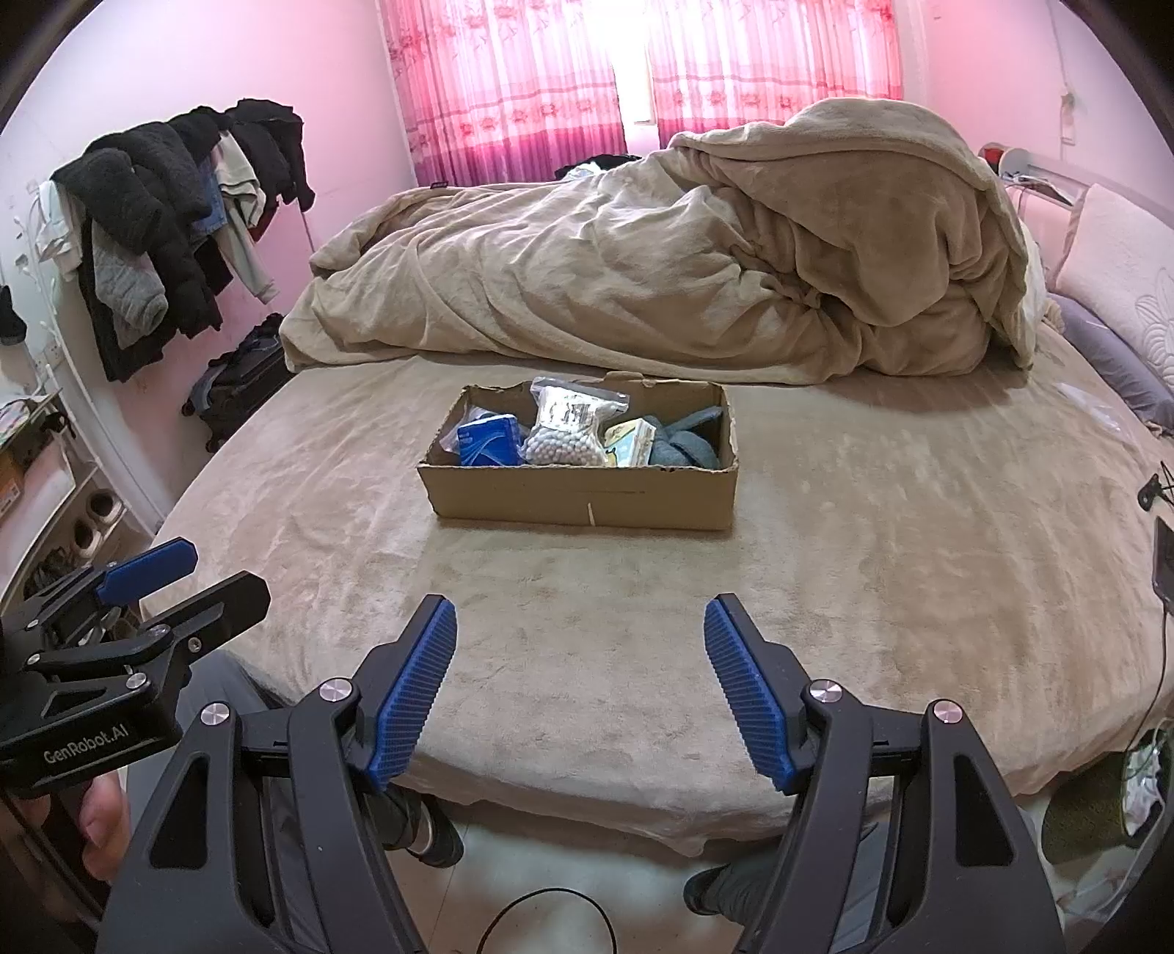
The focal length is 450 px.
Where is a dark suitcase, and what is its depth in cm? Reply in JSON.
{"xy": [235, 382], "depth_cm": 121.2}
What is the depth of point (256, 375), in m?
1.260
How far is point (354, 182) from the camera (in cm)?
190.0
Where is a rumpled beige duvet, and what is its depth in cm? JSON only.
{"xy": [661, 257], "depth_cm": 46.6}
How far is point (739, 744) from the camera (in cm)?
24.2
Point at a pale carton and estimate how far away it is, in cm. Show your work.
Position in the image: (629, 442)
Edges: (604, 442), (653, 442)
Apparent size = 653 - 604 = 49 px
True size: about 4.0 cm
Distance from the camera = focal length * true size / apparent size = 450 * 4.0 / 49 = 36.7 cm
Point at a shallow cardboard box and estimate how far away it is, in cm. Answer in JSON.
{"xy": [580, 500], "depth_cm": 34.8}
